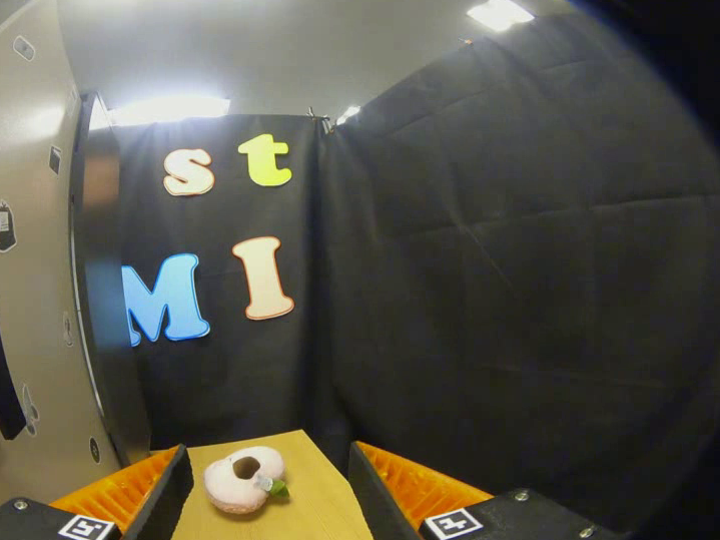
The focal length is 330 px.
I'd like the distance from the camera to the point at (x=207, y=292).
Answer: 87.1 cm
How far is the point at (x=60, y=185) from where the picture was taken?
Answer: 26.4 cm
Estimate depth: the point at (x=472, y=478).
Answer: 55.6 cm
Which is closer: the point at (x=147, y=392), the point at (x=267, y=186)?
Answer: the point at (x=147, y=392)
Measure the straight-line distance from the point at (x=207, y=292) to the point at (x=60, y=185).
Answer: 64.9 cm
